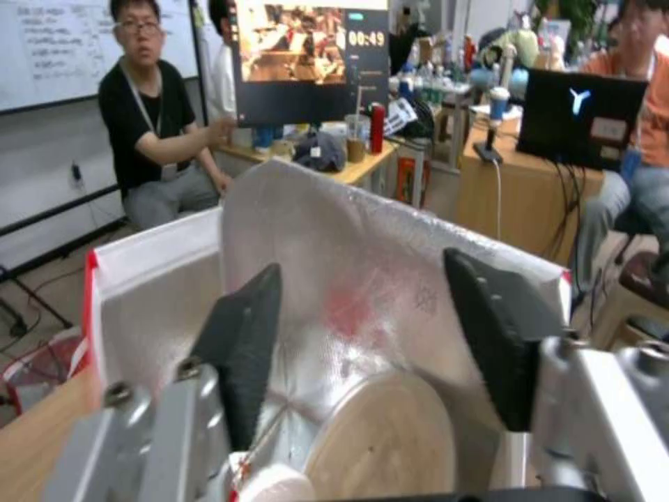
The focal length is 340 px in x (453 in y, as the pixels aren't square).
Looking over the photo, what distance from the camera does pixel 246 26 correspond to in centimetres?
118.2

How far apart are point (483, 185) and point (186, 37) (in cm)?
248.0

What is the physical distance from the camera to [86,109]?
7.847 ft

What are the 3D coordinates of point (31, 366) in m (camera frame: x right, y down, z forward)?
(-1.169, 0.323, 1.306)

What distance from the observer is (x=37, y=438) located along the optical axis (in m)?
0.43

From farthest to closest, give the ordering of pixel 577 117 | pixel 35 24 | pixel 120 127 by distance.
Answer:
pixel 35 24 > pixel 120 127 > pixel 577 117

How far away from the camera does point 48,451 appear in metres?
0.42

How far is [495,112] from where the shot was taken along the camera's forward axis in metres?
1.57

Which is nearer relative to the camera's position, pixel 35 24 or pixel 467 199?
pixel 467 199

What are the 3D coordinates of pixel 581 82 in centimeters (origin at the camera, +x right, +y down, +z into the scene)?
(84.3, -43.9, 114.4)

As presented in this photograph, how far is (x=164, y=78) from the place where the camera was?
1.65 meters

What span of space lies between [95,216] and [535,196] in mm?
2757

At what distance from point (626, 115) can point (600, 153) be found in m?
0.11

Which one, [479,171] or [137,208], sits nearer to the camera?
[479,171]

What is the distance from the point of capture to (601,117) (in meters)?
1.14

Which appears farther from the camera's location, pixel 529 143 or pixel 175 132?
pixel 175 132

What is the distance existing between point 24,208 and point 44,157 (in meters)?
0.28

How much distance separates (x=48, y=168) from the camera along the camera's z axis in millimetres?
2270

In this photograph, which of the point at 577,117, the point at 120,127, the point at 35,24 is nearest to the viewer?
the point at 577,117

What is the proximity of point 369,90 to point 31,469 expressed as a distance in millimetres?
1353

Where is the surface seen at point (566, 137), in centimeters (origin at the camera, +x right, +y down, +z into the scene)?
(83.3, -31.6, 120.6)

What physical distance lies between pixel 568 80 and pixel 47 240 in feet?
9.71

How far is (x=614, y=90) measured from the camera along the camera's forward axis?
110.2 centimetres
